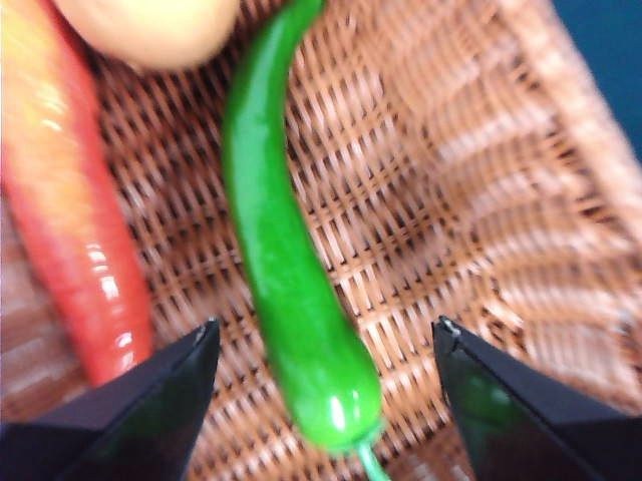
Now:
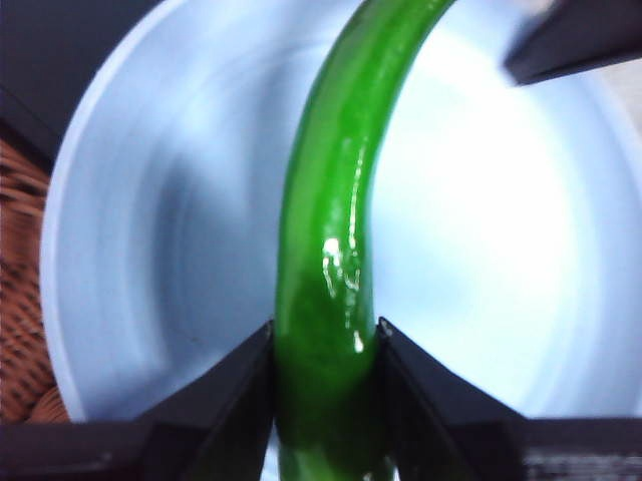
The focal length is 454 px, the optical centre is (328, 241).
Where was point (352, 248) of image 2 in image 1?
moved
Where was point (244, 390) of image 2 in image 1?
on the gripper
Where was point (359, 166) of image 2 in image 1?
moved
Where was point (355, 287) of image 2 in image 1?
moved
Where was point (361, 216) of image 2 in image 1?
moved
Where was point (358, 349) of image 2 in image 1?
moved
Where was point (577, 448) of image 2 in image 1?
on the gripper
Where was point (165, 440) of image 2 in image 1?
on the gripper
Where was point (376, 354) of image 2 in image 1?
on the gripper
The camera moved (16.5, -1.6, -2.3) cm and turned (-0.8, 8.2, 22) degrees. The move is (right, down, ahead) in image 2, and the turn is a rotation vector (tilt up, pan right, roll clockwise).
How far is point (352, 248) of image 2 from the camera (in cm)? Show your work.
Same point in image 1: it moved, so can't triangulate
Depth by eye ≈ 11.0 cm
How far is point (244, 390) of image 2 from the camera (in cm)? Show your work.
Same point in image 1: it moves with the camera, so can't triangulate
Depth by eye ≈ 9.2 cm
